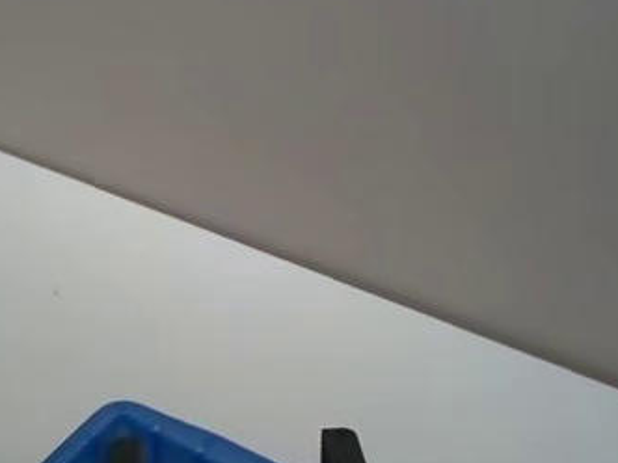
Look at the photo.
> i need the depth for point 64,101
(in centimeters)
64 centimeters.
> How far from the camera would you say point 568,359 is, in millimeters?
512 millimeters.
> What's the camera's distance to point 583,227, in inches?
19 inches.
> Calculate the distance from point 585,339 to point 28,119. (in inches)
20 inches.
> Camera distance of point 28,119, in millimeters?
670 millimeters.
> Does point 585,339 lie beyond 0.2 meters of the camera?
Yep.
